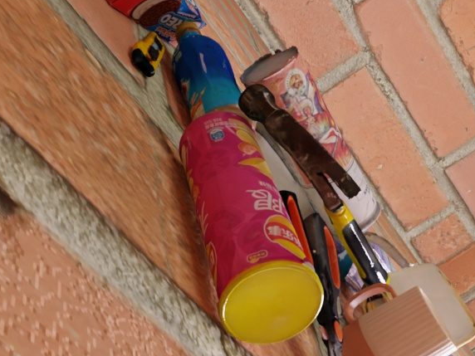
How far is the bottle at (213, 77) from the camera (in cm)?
84.2
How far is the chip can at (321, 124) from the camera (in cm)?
83.8
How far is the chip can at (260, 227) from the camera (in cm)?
58.4
